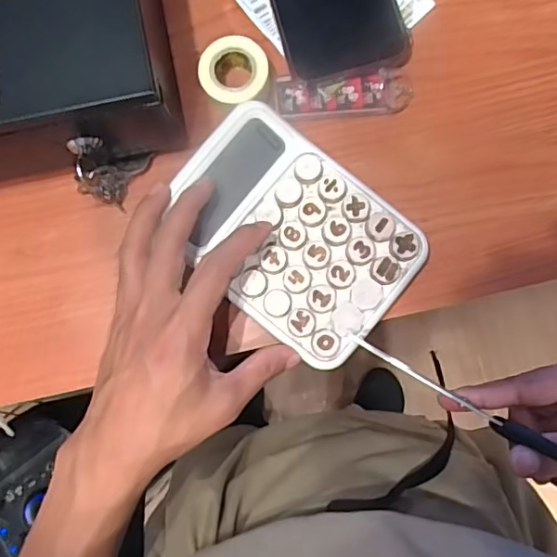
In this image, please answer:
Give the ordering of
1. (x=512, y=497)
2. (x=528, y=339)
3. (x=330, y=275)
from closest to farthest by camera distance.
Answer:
1. (x=330, y=275)
2. (x=512, y=497)
3. (x=528, y=339)

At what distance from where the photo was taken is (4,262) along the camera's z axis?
37.0cm

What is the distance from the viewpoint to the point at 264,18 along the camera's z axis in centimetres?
37.9

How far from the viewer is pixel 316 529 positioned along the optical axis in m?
0.270

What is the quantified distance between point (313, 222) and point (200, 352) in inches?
4.29

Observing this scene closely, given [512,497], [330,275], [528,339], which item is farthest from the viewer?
[528,339]

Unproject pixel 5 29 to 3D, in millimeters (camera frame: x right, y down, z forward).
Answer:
(-143, -130, 288)

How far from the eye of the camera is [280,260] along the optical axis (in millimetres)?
340

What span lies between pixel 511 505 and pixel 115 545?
0.255 metres

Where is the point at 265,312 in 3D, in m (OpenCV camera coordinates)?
(-0.008, 0.021, 0.345)

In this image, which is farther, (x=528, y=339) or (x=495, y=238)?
(x=528, y=339)

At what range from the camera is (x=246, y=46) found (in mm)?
353

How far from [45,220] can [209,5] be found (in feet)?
0.611

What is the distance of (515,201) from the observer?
367 mm

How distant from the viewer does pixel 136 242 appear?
0.321 meters

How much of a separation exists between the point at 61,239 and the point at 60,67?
0.116 m

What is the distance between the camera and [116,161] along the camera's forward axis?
368 mm

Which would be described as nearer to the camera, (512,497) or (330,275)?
(330,275)

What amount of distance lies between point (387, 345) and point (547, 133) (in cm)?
89.1

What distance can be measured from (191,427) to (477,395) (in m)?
0.166

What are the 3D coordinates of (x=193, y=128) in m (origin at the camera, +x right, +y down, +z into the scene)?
(-0.058, -0.103, 0.377)

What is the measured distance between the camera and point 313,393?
124.8 centimetres
